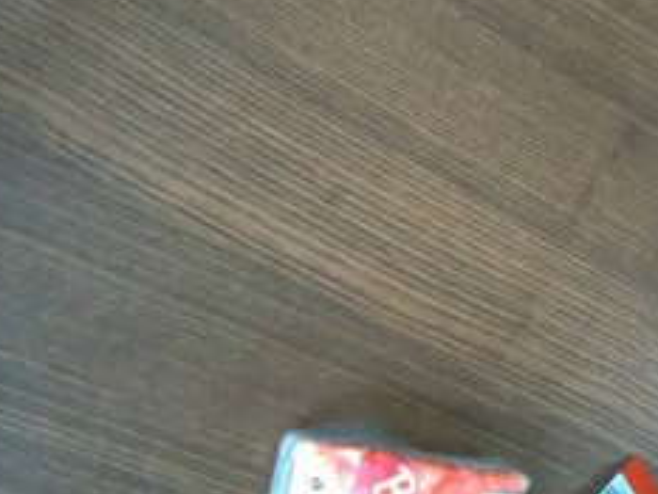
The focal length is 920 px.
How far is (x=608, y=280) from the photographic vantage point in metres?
0.308

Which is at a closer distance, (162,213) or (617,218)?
(162,213)

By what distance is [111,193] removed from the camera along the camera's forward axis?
0.280 metres

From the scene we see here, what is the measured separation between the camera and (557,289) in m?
0.305

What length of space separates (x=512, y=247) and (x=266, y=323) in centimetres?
8.4

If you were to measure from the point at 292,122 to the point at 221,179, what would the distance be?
2.7 cm

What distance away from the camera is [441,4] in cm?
29.6

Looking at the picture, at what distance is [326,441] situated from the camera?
0.874 feet

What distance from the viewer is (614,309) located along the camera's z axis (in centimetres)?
30.9

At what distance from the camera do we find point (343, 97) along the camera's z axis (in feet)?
0.956

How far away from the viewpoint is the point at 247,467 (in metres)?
0.288

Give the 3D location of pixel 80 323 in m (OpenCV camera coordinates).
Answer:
(-0.069, 0.022, 0.279)

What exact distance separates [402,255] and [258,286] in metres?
0.046

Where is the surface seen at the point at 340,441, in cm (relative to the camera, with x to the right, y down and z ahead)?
(0.4, 5.6, 26.9)

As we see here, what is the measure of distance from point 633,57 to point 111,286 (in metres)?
0.187

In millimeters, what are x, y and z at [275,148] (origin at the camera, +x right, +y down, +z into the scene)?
(-15, -30, 288)

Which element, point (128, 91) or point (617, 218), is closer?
point (128, 91)

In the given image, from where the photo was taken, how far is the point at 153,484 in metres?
0.283

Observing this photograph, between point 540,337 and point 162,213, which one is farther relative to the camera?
point 540,337

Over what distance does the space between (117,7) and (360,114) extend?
76 mm

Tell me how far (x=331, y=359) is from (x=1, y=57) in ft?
0.419
